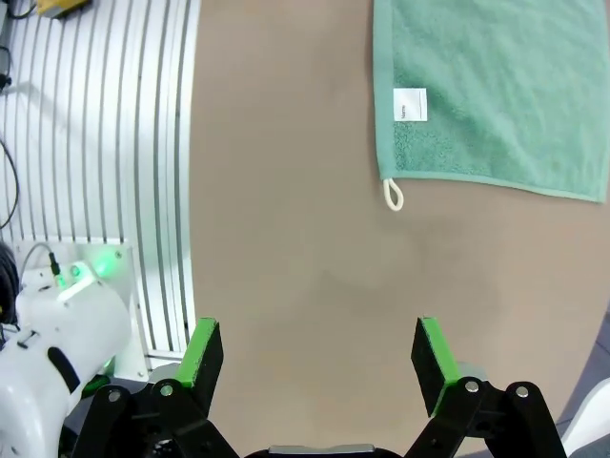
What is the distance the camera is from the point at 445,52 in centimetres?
28.6

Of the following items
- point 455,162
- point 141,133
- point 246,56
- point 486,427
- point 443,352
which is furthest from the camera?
point 141,133

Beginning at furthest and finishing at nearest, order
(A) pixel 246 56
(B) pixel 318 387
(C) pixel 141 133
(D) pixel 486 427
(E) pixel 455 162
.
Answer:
(C) pixel 141 133, (B) pixel 318 387, (E) pixel 455 162, (A) pixel 246 56, (D) pixel 486 427

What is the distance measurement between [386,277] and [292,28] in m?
0.26

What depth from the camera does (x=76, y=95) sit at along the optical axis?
0.39 meters

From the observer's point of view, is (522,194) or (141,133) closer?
(522,194)

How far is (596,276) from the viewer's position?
1.198ft

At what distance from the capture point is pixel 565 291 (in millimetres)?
365

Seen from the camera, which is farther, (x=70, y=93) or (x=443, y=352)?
(x=70, y=93)

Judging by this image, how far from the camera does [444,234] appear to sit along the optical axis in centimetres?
33.2

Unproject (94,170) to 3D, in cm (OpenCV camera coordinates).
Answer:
(-30.2, -9.2, 42.3)

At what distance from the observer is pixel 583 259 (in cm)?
35.6

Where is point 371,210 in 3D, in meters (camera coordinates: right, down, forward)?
(0.061, -0.023, 0.322)

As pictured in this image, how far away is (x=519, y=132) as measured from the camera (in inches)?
12.14

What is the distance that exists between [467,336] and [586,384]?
1.212 feet

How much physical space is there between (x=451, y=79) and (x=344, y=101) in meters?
0.11

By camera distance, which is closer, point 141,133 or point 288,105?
point 288,105

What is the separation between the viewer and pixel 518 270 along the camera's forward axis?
0.35 m

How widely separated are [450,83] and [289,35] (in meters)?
0.16

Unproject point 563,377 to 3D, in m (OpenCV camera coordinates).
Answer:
(0.416, 0.230, 0.413)

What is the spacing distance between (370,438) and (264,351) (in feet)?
0.67

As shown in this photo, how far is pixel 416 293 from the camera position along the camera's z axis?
1.140ft

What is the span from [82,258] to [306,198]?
0.36 meters
